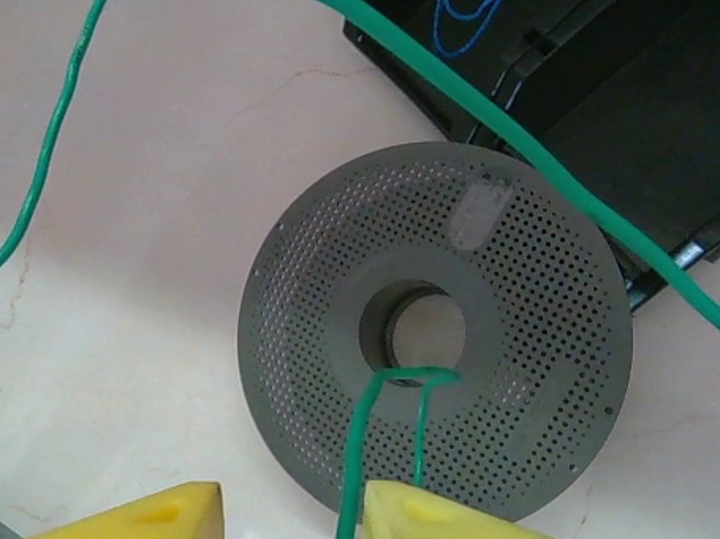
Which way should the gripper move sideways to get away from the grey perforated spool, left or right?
Left.
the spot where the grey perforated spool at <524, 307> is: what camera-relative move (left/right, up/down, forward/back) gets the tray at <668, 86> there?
9.4 centimetres left, 11.9 centimetres down, 3.8 centimetres back.
